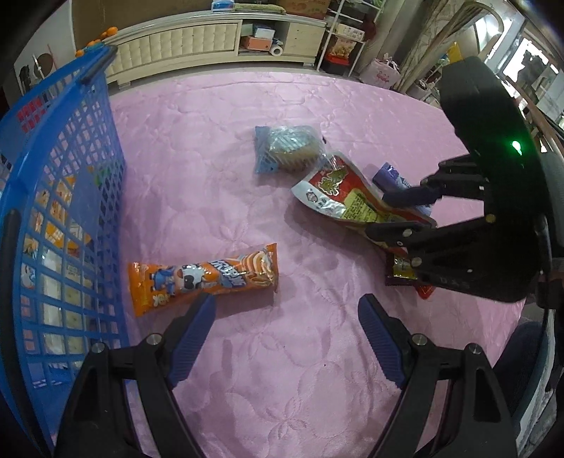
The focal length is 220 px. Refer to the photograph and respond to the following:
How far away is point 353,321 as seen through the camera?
0.16 m

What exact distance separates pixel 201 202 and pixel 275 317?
0.11 metres

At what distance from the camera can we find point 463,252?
0.324ft

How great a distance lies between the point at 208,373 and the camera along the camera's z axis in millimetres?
119

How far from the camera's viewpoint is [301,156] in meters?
0.19

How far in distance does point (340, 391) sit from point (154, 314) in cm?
14.9

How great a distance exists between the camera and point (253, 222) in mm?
175

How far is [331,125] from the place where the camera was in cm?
25.4

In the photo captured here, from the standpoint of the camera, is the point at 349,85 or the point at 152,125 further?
the point at 349,85

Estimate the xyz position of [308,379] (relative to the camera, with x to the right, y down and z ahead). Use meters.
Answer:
(0.017, 0.104, 0.130)

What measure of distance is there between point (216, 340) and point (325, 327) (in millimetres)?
80

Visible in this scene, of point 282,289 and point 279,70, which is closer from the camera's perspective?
point 282,289

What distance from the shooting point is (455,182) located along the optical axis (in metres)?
0.13

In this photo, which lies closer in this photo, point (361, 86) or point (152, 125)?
point (152, 125)

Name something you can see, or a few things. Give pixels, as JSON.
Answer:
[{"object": "blue plastic lattice basket", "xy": [71, 197]}]

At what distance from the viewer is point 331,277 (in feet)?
0.55

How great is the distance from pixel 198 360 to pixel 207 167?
165 millimetres

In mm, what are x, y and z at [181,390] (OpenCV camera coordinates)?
(-72, 108, 108)
